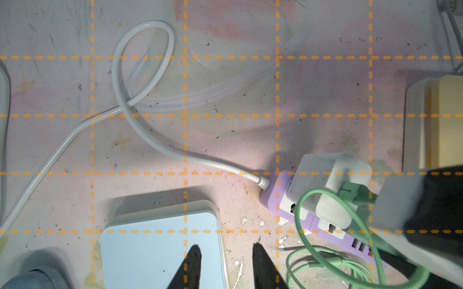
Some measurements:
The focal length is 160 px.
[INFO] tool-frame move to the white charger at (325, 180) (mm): right 81, up 11 and forward 47
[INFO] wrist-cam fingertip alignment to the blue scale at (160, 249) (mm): left 71 and down 76
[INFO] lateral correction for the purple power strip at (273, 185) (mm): right 54
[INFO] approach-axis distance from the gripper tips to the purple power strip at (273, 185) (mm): 90
